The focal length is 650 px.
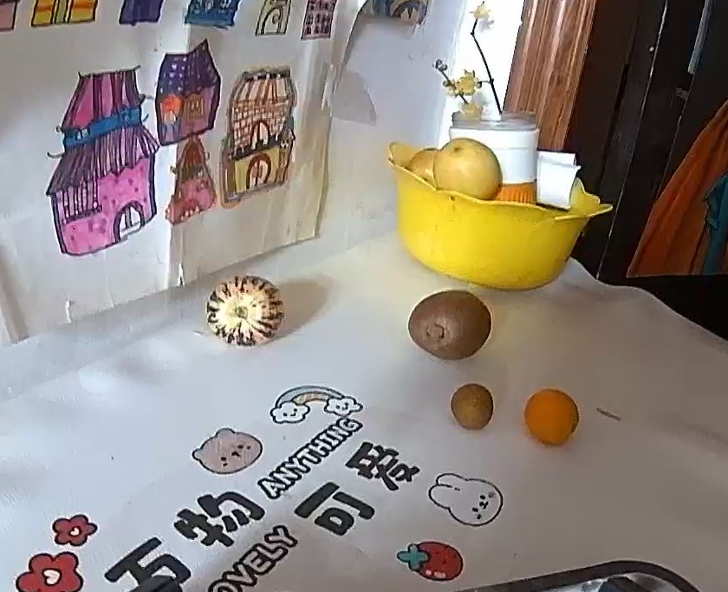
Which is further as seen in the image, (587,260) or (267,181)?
(587,260)

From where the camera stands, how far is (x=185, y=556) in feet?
0.88

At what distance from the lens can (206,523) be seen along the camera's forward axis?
11.41 inches

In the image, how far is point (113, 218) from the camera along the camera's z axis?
385mm

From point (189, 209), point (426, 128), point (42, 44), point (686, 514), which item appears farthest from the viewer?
point (426, 128)

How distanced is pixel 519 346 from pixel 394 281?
0.13 meters

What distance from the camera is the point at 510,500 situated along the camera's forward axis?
0.34 metres

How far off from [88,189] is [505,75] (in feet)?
1.57

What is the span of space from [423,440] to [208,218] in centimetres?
22.1

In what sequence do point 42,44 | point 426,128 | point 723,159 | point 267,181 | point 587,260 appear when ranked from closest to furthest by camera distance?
point 42,44, point 267,181, point 426,128, point 587,260, point 723,159

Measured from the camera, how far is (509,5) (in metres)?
0.65

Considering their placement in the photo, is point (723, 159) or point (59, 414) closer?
point (59, 414)

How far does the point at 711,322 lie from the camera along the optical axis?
1.25 meters

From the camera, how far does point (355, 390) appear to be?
41.6 cm

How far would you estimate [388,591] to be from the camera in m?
0.27

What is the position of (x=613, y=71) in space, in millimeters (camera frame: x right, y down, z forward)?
(314, -305, 760)

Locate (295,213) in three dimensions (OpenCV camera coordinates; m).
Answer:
(-0.058, -0.072, 0.553)

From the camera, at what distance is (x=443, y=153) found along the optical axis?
20.60 inches

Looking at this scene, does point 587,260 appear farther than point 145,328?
Yes

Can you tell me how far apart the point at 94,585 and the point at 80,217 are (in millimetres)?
218

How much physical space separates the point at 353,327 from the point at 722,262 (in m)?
0.98

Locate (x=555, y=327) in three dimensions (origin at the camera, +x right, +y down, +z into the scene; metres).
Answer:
(0.169, 0.024, 0.552)

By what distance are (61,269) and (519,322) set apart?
14.54 inches
